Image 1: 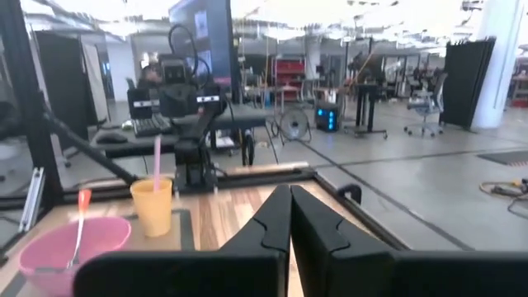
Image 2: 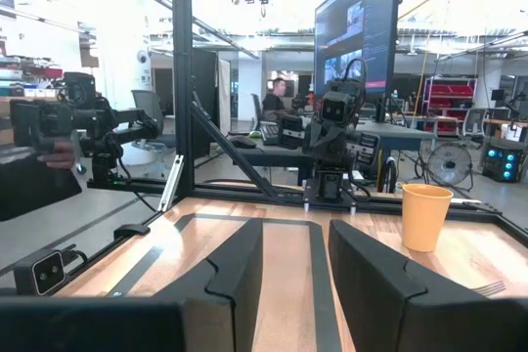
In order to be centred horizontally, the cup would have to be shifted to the left.
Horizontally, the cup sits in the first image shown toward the left.
